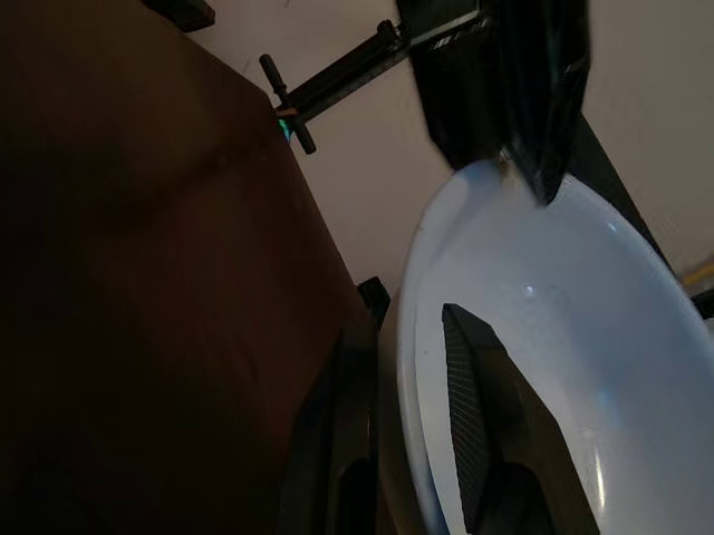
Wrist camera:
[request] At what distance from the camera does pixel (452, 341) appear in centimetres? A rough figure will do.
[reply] 10 cm
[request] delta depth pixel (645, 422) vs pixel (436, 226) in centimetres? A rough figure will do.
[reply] 5 cm
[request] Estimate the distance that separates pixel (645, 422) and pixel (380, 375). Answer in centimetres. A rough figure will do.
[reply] 14 cm
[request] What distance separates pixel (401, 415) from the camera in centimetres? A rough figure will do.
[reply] 8 cm
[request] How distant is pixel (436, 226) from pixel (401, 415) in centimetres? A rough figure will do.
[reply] 5 cm
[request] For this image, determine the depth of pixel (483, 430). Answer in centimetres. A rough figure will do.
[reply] 8 cm
